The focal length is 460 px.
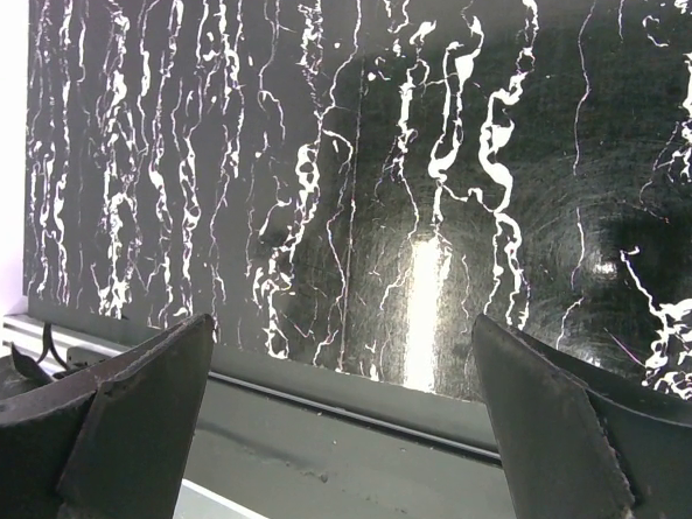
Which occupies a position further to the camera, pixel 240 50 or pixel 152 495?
pixel 240 50

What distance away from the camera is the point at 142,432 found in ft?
0.33

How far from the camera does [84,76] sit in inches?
24.02

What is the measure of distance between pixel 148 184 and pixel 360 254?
29.8 centimetres

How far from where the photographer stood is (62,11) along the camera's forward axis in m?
0.64

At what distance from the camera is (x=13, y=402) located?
3.23 inches

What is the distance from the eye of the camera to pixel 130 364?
10.2 centimetres

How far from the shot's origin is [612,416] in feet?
0.24

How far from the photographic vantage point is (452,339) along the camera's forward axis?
1.152 ft

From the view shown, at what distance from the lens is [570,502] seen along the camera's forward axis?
0.09 meters

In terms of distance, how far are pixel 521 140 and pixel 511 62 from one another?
0.188 ft

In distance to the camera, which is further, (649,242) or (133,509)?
(649,242)

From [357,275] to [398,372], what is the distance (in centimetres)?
8.8

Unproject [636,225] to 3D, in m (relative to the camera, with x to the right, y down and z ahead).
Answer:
(0.185, -0.022, 0.288)

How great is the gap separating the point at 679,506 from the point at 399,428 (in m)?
0.33

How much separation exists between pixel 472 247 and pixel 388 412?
0.16m

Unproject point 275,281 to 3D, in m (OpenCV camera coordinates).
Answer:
(-0.067, 0.021, 0.441)

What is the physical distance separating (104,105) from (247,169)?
0.889ft

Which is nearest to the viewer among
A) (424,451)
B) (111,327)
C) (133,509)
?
(133,509)

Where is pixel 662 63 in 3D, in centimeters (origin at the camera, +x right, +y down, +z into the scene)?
(19.5, -12.1, 28.1)

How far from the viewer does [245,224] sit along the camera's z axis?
461 mm

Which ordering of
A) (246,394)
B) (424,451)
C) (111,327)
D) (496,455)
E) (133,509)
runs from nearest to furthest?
1. (133,509)
2. (496,455)
3. (424,451)
4. (246,394)
5. (111,327)

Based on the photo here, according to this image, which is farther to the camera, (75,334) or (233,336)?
(75,334)
